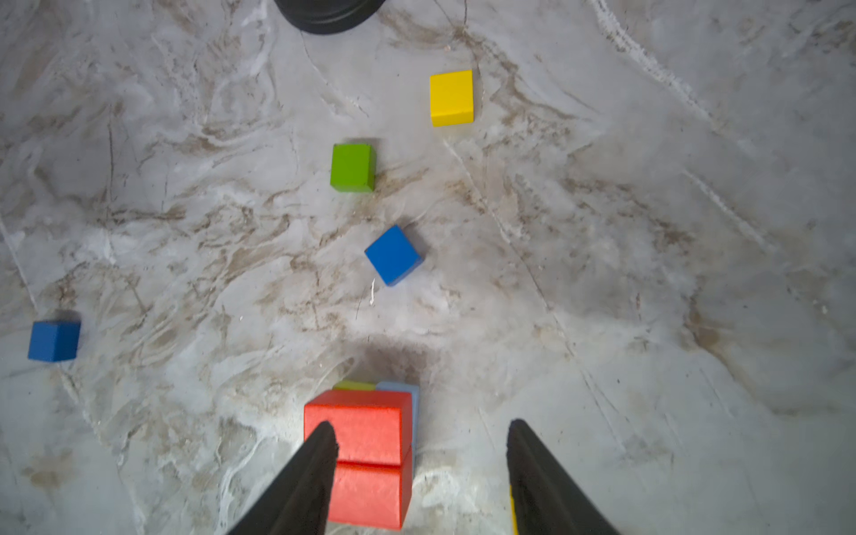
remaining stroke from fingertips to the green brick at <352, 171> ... 16.3 cm
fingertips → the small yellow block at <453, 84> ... 20.7 cm
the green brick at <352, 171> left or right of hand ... Left
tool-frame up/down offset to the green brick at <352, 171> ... 4.6 cm up
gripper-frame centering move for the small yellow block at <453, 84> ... 2.5 cm right / 9.9 cm up
